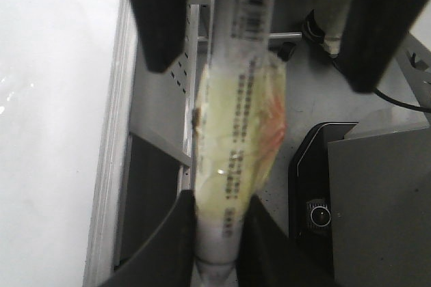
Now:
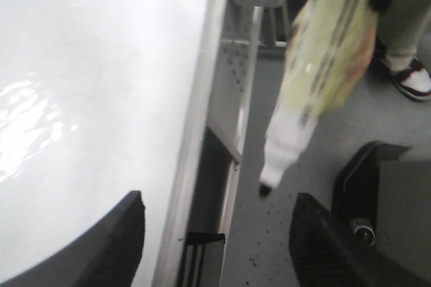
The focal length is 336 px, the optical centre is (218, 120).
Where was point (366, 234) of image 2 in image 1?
[322, 213]
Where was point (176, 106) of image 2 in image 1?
[87, 132]
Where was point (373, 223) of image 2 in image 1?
[328, 201]
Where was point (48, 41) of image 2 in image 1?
out of view
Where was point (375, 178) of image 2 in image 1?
[325, 159]
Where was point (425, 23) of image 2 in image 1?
hidden
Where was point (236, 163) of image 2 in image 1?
[185, 167]
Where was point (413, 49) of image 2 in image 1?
hidden
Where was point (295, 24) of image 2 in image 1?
moved
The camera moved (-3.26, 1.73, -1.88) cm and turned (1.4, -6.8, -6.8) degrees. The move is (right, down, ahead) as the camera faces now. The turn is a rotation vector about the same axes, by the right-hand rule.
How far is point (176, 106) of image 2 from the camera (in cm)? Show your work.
Match in image 1: (87, 132)
Lens distortion: small
With the camera's turn undone = (87, 132) rotated by (-1.4, 6.8, 6.8) degrees = (130, 127)
Shift in x = 130 − 176 = -46 px
Pixels from centre = 130 − 218 = -88 px
Depth = (focal length × move right − pixels from centre × move ahead) / shift = (336 × (-3.26) − (-88) × (-1.88)) / (-46) = (-1095.36 − 165.44) / (-46) = -1260.8 / (-46) = 27.4 cm
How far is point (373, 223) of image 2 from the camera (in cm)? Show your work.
Match in image 1: (328, 201)
Lens distortion: small
With the camera's turn undone = (328, 201) rotated by (-1.4, 6.8, 6.8) degrees = (363, 229)
Shift in x = 363 − 373 = -10 px
Pixels from centre = 363 − 218 = 145 px
Depth = (focal length × move right − pixels from centre × move ahead) / shift = (336 × (-3.26) − 145 × (-1.88)) / (-10) = (-1095.36 − (-272.6)) / (-10) = -822.76 / (-10) = 82.3 cm
